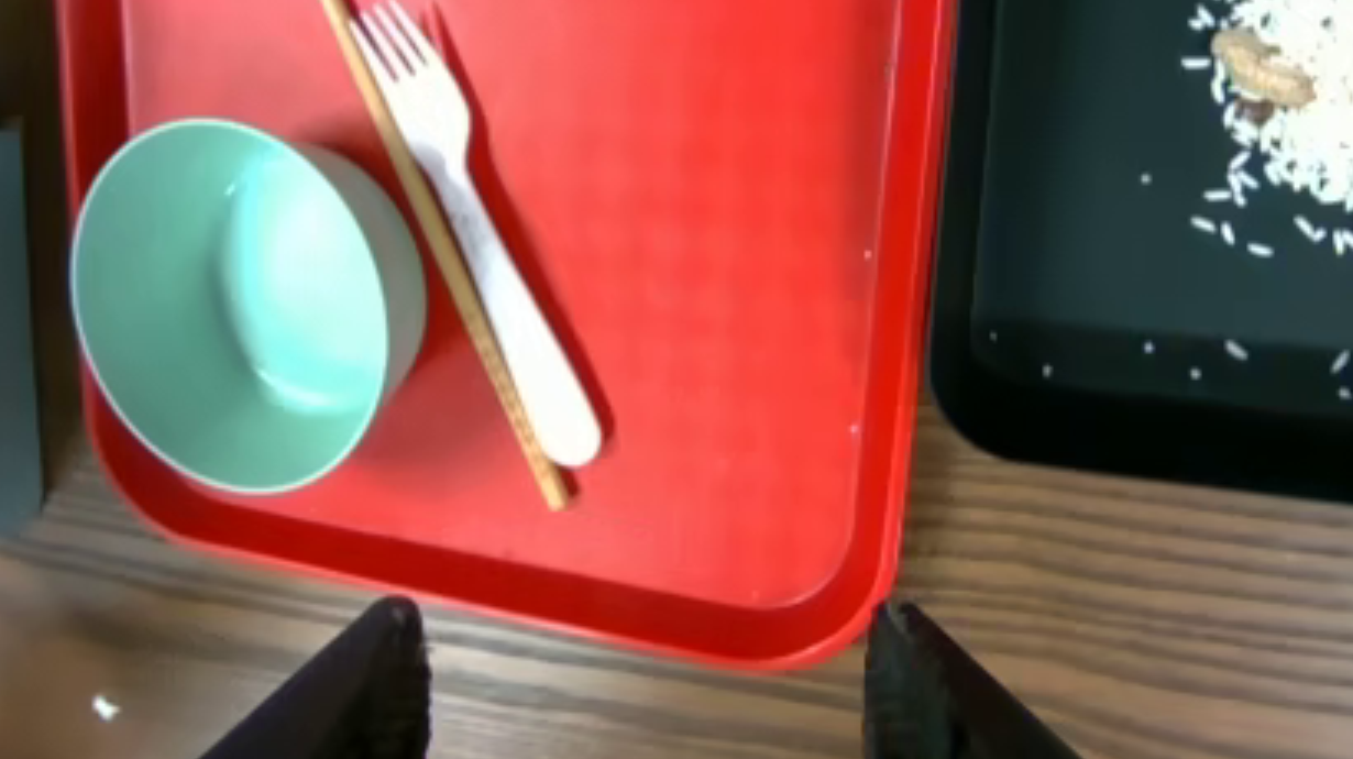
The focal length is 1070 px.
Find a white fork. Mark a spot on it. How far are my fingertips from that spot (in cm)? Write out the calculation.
Where the fingertips would meet: pixel (641, 651), depth ≈ 9.5 cm
White fork: pixel (424, 94), depth ≈ 34.1 cm
Ahead = object depth − fingertip depth = 34.1 − 9.5 = 24.6 cm
Right of the fingertips ≈ -7.0 cm
Down from the fingertips ≈ -8.7 cm
Distance = √(ahead² + right² + down²) = √(24.6² + (-7.0)² + (-8.7)²) = 27.0 cm
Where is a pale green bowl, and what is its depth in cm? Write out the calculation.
Position in the image: (245, 278)
Opposite edges: (185, 474), (292, 151)
Span in pixels = √((292 − 185)² + (474 − 151)²) = 340 px
True span ≈ 11.3 cm
Distance = focal length × true span ÷ span in pixels = 1070 × 11.3 ÷ 340 = 35.6 cm
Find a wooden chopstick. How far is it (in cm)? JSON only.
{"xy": [430, 216], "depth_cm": 34.7}
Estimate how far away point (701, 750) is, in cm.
36.4
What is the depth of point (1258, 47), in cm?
26.8
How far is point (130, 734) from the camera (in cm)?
45.0
